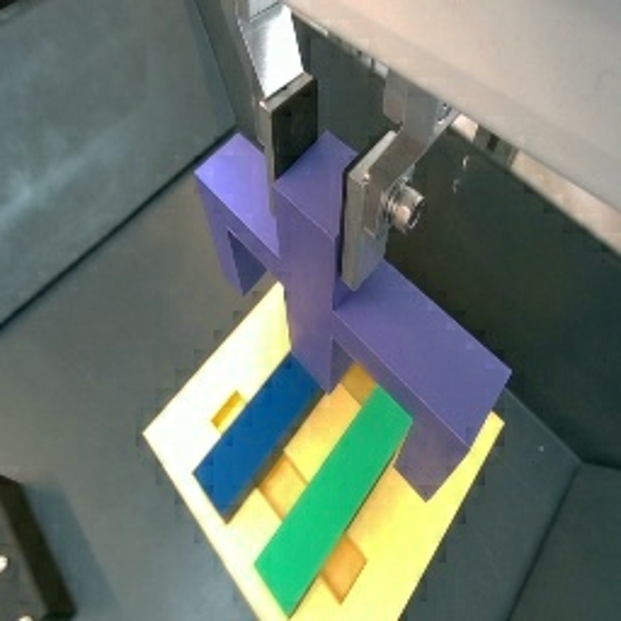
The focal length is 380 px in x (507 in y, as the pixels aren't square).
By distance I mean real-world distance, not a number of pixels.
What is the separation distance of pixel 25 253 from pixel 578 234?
558 millimetres

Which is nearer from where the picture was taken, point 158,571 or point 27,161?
point 158,571

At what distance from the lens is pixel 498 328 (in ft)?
1.230

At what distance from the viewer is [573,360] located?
1.069 feet

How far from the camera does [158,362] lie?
1.381ft

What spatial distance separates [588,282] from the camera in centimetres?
27.8

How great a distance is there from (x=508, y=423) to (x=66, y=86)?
1.911ft

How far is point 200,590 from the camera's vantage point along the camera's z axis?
33.5cm

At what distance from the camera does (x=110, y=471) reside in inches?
14.80

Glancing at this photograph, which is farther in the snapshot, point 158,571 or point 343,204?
point 158,571

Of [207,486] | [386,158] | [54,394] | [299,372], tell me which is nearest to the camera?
[386,158]

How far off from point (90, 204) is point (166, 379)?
209mm

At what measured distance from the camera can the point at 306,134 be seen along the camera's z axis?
149 millimetres

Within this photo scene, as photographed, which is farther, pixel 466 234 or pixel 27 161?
pixel 27 161

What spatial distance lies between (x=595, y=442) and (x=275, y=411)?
11.85 inches

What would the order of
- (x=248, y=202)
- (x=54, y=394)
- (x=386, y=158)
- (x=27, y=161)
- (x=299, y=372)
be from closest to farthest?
(x=386, y=158)
(x=248, y=202)
(x=299, y=372)
(x=54, y=394)
(x=27, y=161)

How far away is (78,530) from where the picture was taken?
356mm

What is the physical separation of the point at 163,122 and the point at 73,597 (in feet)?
1.397

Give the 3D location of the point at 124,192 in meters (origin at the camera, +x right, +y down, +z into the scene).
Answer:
(-0.235, -0.116, 0.496)

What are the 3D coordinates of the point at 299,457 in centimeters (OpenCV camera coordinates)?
(-0.3, 9.5, 32.5)

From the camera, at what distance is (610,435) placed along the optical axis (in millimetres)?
334

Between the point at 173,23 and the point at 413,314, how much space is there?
504 millimetres

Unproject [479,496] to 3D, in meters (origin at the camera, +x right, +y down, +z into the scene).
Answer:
(0.169, 0.134, 0.362)
